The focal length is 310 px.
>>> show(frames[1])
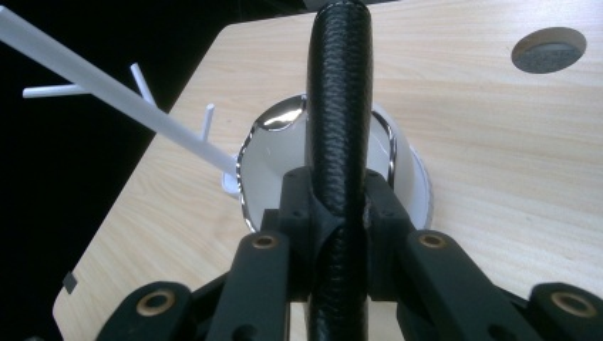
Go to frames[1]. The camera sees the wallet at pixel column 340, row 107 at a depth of 3.6 inches.
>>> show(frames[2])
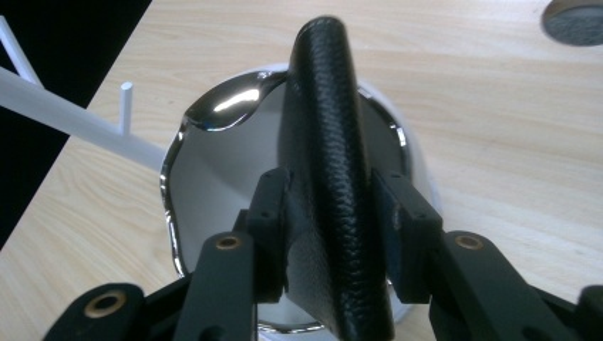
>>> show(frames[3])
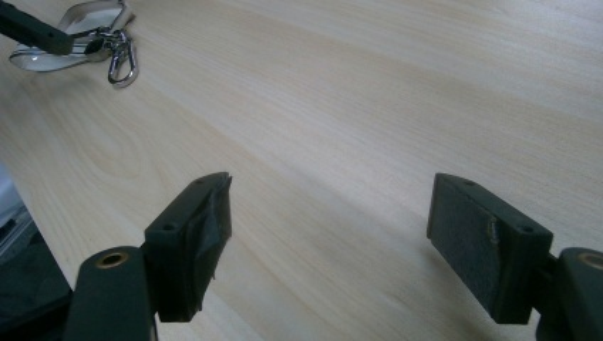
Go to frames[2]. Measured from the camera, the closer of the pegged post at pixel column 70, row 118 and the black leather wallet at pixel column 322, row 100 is the black leather wallet.
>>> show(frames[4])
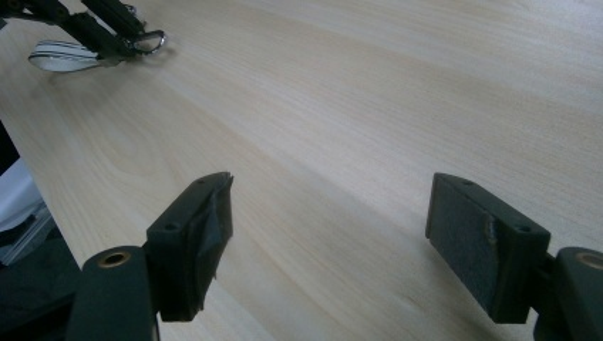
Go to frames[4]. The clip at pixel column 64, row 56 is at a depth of 9.9 inches.
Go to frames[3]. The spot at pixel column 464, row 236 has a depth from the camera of 3.2 inches.
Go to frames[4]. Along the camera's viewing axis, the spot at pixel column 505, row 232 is 2.6 inches out.
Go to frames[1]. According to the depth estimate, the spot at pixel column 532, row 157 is 9.3 inches from the camera.
